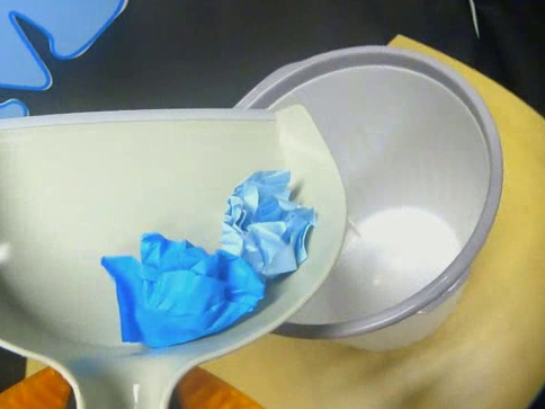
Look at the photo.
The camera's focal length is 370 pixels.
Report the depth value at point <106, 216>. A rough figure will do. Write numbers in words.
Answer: Fifteen centimetres
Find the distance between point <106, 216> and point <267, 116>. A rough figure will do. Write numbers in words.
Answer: Ten centimetres
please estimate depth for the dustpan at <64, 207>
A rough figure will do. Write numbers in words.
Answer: Fifteen centimetres
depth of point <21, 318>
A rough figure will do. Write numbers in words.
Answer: Eleven centimetres
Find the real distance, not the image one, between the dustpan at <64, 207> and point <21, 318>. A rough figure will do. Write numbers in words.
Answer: Six centimetres
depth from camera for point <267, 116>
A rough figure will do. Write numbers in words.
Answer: Twenty centimetres
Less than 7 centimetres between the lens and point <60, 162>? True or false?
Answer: False
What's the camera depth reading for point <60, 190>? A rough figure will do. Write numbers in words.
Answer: Fifteen centimetres
